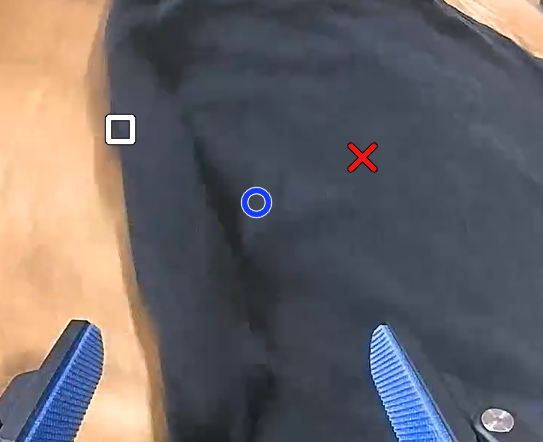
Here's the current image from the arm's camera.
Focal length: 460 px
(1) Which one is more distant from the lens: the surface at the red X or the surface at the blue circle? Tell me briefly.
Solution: The surface at the red X is more distant.
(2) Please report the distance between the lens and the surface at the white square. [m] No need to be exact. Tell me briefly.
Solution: Around 0.16 m.
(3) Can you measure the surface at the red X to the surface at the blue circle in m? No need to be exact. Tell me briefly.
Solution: Around 0.06 m.
